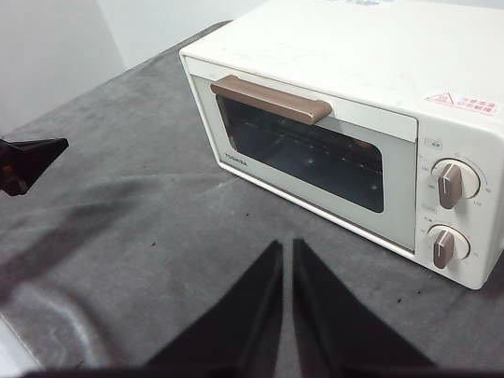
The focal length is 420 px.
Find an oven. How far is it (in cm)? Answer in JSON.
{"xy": [371, 117], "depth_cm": 35.0}
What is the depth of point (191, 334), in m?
0.075
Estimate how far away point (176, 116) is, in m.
0.762
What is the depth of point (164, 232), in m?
0.537
